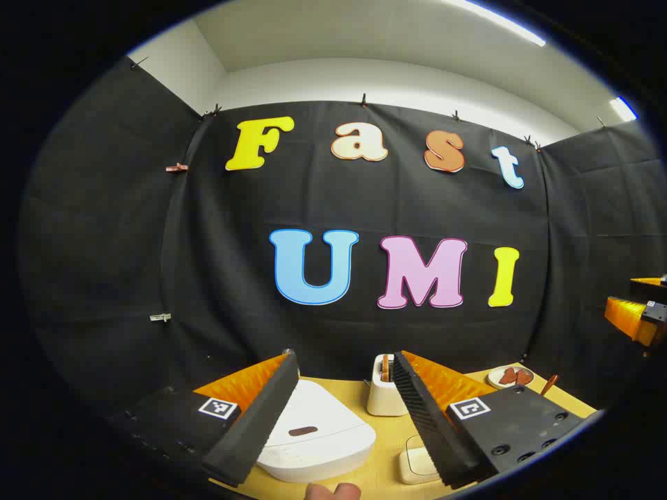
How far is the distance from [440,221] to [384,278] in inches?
13.24

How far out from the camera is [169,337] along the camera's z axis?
0.71 meters

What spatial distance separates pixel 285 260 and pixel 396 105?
0.99 meters

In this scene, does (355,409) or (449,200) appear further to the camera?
(449,200)

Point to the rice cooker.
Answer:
(314,435)

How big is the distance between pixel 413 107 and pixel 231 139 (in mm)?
909

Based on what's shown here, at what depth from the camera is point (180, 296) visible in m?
0.77

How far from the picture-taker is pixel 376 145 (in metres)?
0.83

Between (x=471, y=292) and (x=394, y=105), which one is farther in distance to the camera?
(x=394, y=105)

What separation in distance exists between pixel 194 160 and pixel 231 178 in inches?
11.40

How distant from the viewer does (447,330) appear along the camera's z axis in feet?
2.42

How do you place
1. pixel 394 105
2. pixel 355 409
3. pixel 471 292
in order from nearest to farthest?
pixel 355 409, pixel 471 292, pixel 394 105

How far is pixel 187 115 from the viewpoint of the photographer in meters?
0.75

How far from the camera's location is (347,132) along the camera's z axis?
33.00 inches

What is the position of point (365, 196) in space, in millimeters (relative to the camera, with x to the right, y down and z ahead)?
(118, -232, 813)

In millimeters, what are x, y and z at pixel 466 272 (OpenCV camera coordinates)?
(520, 98, 754)

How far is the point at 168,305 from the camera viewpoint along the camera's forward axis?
29.11 inches

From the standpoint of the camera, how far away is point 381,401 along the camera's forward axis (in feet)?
1.44
